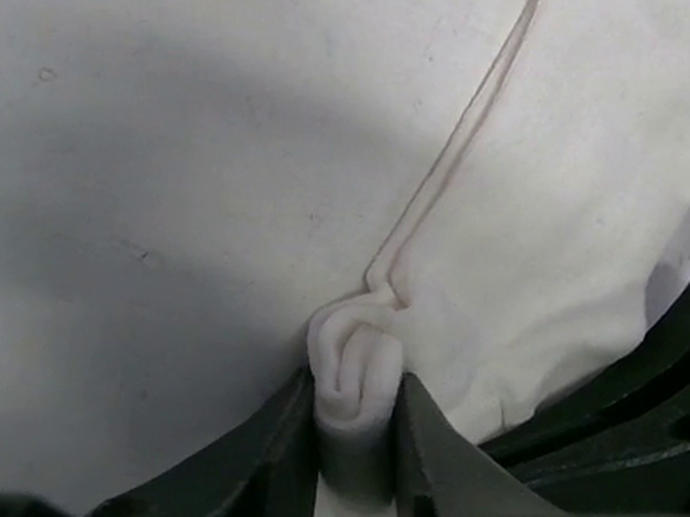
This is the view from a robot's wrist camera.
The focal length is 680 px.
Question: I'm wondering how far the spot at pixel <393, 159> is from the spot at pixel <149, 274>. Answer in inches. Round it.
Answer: 2 inches

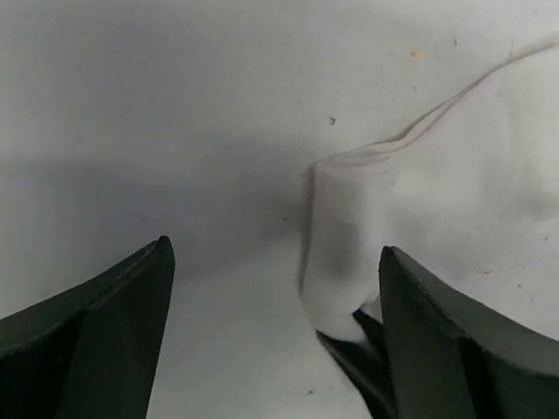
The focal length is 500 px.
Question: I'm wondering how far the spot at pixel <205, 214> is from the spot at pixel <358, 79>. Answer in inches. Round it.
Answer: 3 inches

